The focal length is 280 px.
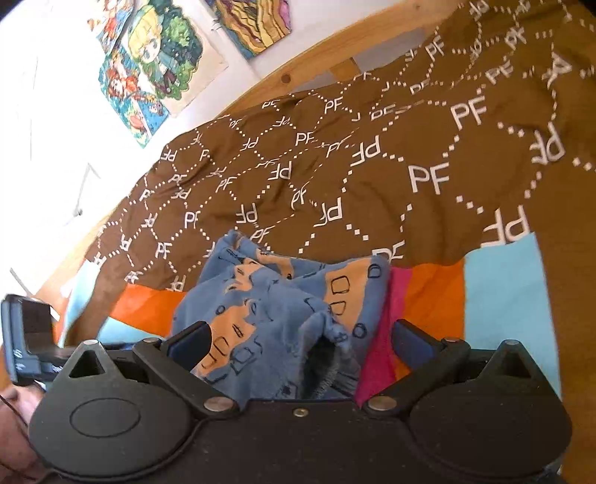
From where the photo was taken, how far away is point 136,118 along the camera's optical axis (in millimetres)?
747

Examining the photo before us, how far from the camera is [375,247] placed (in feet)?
0.670

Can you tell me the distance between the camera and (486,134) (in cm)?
17.0

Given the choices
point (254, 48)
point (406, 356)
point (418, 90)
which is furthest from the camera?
point (254, 48)

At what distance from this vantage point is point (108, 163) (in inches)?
38.15

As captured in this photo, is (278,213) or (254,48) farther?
(254,48)

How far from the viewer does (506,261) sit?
132 mm

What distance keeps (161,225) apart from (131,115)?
0.657 m

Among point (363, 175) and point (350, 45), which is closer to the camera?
point (363, 175)

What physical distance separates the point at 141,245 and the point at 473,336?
46.7 centimetres

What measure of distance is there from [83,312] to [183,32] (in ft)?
2.243

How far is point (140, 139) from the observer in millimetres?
809

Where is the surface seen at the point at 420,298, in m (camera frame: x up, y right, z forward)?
(-0.023, 0.069, 0.158)

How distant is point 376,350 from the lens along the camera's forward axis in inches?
5.69

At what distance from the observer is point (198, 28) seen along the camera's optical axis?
47.9cm

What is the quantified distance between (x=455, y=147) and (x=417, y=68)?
237 mm

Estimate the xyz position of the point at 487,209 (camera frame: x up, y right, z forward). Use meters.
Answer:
(0.033, 0.121, 0.157)

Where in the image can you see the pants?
(283,298)
